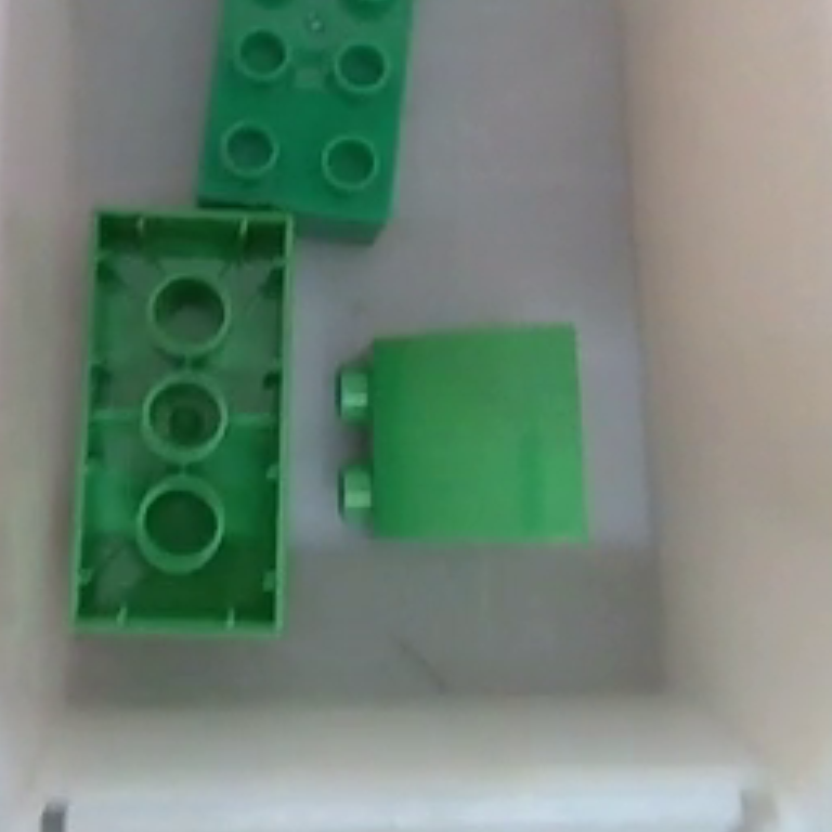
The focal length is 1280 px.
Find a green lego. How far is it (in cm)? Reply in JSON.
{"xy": [469, 414], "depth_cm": 19.5}
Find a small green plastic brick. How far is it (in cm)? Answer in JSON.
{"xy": [316, 24], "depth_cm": 20.8}
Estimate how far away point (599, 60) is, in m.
0.227
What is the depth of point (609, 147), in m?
0.226
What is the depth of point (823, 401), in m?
0.156
